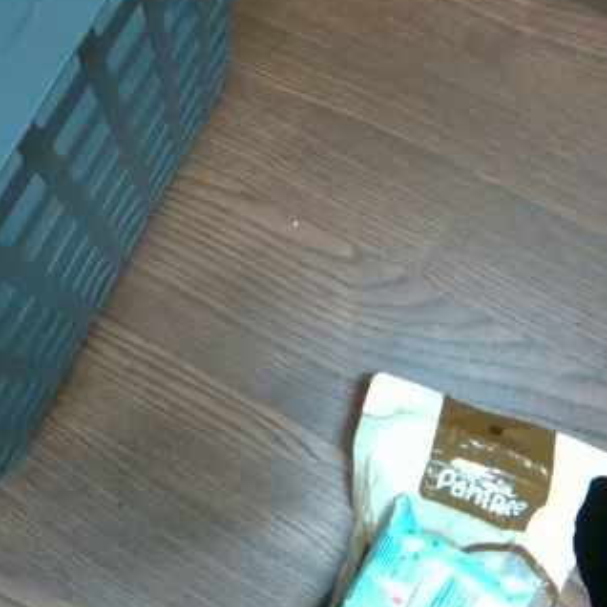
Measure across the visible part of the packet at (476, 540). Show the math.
Actual size ~ 12.6 cm
Edge pixels: (353, 499), (569, 571)
Size in pixels = sqrt((569 - 353)**2 + (571 - 499)**2) = 228 px
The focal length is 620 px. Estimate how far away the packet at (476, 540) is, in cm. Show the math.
Distance from the camera = focal length * actual size / size in pixels = 620 * 12.6 / 228 = 34.3 cm
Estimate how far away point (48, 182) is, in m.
0.208
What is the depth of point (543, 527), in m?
0.345
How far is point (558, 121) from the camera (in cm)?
44.5
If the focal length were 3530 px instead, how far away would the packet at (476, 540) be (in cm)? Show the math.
Distance from the camera = focal length * actual size / size in pixels = 3530 * 12.6 / 228 = 195.1 cm
